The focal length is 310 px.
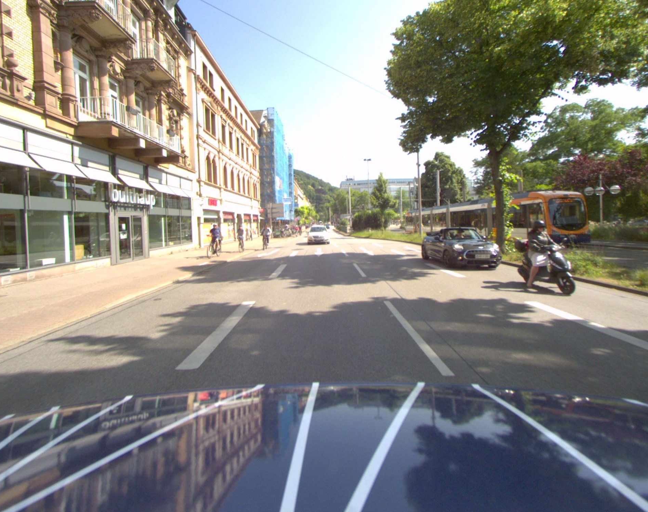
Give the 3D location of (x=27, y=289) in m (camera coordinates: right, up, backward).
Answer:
(-8.39, -0.94, -8.70)

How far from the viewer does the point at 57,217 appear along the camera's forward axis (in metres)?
10.4

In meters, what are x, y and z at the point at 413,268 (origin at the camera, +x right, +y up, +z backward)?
(3.28, -0.41, -11.57)

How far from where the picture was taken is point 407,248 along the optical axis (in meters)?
19.6

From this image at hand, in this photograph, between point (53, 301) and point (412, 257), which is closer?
point (53, 301)

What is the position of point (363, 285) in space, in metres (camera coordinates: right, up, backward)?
(1.04, -0.77, -8.45)

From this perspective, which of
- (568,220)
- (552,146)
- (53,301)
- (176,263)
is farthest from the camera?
(552,146)

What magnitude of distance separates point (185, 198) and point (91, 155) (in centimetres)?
737

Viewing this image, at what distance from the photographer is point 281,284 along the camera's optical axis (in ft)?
29.6

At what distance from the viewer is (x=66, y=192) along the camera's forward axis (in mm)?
10560

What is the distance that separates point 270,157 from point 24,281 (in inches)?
1671

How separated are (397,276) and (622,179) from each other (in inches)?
1288

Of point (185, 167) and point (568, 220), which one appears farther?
point (185, 167)

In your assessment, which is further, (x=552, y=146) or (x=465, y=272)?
(x=552, y=146)

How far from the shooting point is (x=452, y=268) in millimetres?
10627

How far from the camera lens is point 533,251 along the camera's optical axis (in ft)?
23.8

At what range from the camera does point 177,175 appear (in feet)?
61.8

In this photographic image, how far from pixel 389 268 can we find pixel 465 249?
2.63m

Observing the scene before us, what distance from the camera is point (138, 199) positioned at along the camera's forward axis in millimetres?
14790

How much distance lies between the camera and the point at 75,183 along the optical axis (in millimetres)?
10525

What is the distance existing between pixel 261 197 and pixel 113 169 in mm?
31926

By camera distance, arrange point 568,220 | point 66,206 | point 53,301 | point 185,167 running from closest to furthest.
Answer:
point 53,301 < point 66,206 < point 568,220 < point 185,167

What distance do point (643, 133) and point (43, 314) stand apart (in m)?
33.4
